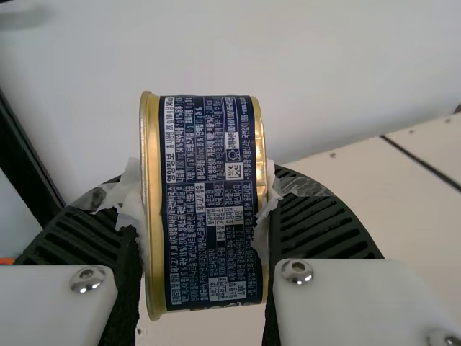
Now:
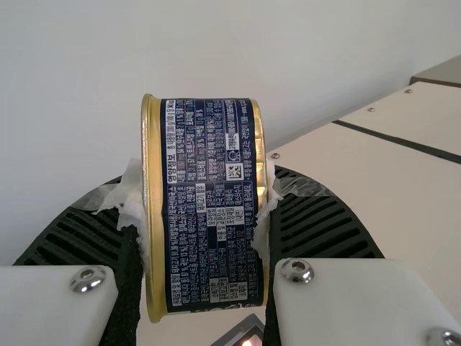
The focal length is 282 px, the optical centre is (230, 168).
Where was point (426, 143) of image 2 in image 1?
[442, 169]
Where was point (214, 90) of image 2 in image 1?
[301, 107]
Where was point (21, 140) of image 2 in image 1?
hidden
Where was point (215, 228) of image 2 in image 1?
moved
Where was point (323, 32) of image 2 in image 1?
[388, 75]
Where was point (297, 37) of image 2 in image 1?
[367, 78]
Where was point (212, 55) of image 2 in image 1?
[306, 86]
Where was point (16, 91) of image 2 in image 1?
hidden
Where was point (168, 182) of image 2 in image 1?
moved
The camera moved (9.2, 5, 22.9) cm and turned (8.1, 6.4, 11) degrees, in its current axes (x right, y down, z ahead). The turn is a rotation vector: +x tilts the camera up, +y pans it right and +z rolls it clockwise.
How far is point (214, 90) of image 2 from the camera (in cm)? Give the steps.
In image 1: (301, 107)
Lens distortion: small
With the camera's turn undone = (301, 107) rotated by (-8.1, -6.4, -11) degrees = (259, 139)
Disparity in y = 139 − 90 = 49 px
Pixels from centre = 139 − 168 = -29 px
Depth = (focal length × move down − pixels from centre × move ahead) / disparity = (282 × 5 − (-29) × 22.9) / 49 = (1410 − (-664.1)) / 49 = 2074.1 / 49 = 42.3 cm
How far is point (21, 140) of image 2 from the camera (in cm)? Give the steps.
In image 1: hidden, so can't triangulate
Depth ≈ 31.1 cm
